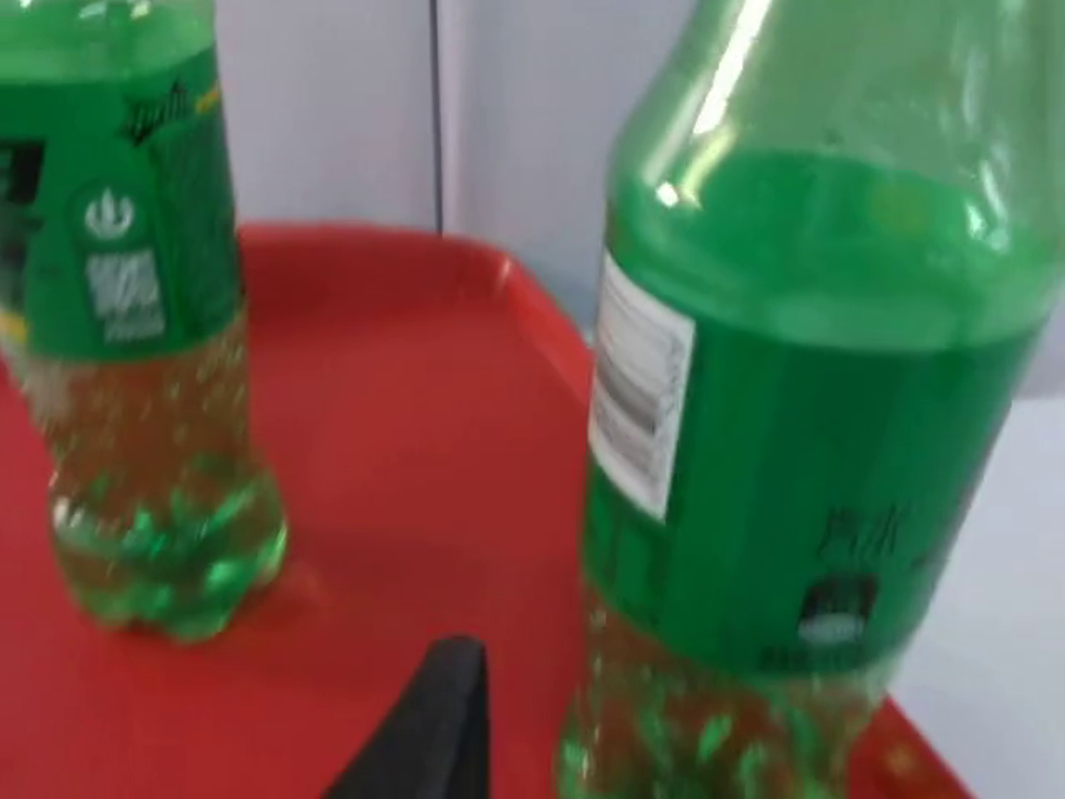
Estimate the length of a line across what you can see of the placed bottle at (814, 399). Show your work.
True size ≈ 5.8 cm
Opposite edges: (593, 380), (1006, 416)
Apparent size = √((1006 - 593)² + (416 - 380)²) = 415 px
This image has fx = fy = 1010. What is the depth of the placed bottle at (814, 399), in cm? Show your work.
Distance from the camera = focal length · true size / apparent size = 1010 · 5.8 / 415 = 14.1 cm
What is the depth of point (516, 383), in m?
0.39
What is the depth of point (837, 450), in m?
0.13
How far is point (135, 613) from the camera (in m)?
0.27
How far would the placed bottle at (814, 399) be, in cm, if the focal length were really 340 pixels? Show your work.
Distance from the camera = focal length · true size / apparent size = 340 · 5.8 / 415 = 4.8 cm
